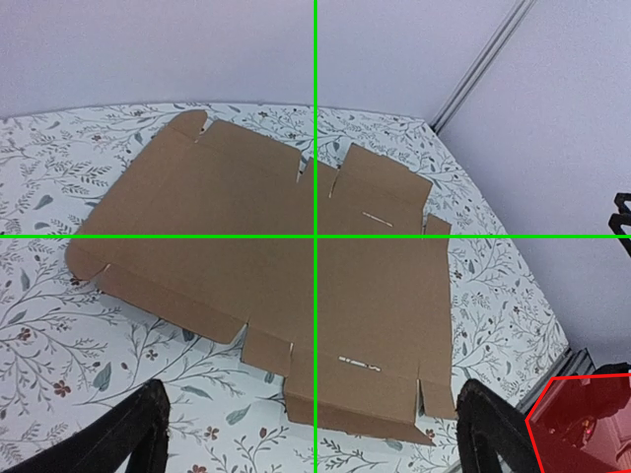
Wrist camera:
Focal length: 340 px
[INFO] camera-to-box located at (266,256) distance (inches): 17.4
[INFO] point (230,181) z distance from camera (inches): 19.4
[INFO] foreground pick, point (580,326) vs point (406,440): point (406,440)
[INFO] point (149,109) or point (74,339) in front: point (74,339)
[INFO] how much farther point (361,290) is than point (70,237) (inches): 4.7
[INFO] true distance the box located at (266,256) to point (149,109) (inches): 13.7
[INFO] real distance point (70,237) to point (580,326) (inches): 38.7
